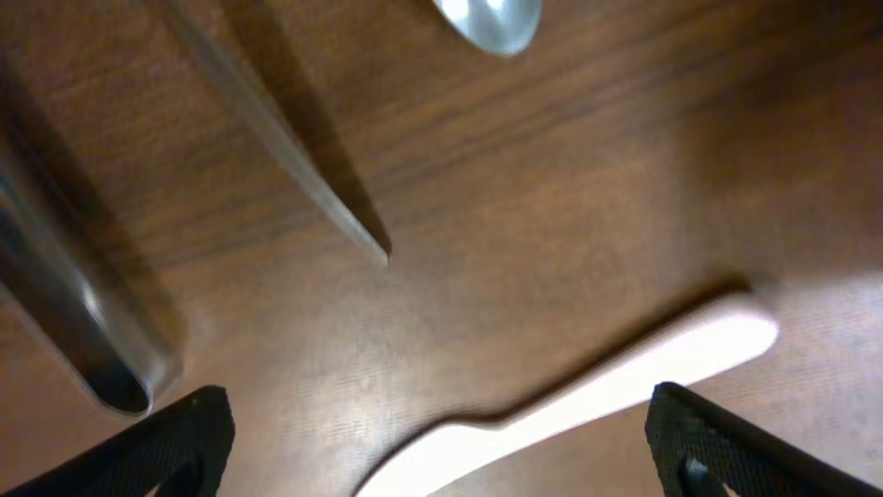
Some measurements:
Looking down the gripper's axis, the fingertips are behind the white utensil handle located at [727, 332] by 3.8 cm.
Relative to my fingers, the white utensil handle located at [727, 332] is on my right.
